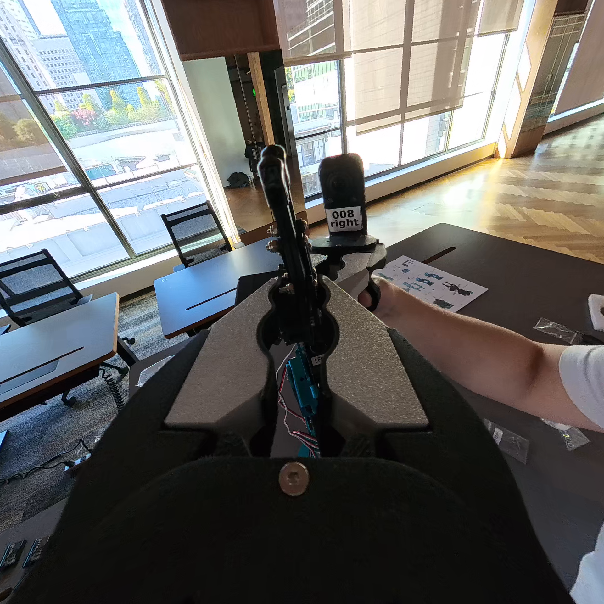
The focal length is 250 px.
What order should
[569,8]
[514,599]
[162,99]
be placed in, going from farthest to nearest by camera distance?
[569,8]
[162,99]
[514,599]

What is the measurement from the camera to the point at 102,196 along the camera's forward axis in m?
2.76

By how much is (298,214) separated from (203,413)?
135.11 inches

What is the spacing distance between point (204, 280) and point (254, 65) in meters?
2.17

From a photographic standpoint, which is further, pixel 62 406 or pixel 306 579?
pixel 62 406

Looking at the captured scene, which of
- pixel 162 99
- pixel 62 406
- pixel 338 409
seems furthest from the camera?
pixel 162 99

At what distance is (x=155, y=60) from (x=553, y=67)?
20.915 ft

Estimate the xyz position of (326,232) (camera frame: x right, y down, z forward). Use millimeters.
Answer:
(358, -1014, 3722)

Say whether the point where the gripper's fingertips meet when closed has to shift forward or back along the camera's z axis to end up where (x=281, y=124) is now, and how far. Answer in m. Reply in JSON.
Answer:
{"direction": "forward", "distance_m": 2.562}

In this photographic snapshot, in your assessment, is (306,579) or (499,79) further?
(499,79)

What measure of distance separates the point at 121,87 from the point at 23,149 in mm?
1064

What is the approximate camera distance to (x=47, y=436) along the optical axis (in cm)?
176.9

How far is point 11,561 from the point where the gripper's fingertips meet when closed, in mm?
1161

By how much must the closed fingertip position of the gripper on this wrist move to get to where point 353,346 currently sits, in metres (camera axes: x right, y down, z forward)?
(0.018, 0.030, -0.066)

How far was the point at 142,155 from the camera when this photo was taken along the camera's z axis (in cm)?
278.0

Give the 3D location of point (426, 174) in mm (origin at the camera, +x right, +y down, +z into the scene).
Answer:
(2274, -2343, 4644)

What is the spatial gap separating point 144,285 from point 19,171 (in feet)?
4.74

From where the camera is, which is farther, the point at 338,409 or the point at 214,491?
the point at 338,409

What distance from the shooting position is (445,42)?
3828 mm

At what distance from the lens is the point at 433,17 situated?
356.9 centimetres

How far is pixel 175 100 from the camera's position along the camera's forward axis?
269.6cm

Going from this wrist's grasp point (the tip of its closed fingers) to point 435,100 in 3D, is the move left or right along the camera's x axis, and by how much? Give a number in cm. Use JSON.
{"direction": "right", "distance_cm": 223.3}

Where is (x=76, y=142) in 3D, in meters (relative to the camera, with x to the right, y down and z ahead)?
(-2.198, -1.559, 2.475)

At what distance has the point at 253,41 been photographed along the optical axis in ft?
8.10

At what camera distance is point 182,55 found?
2102mm

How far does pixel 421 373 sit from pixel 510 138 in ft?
23.44

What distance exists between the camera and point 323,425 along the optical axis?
0.18 meters
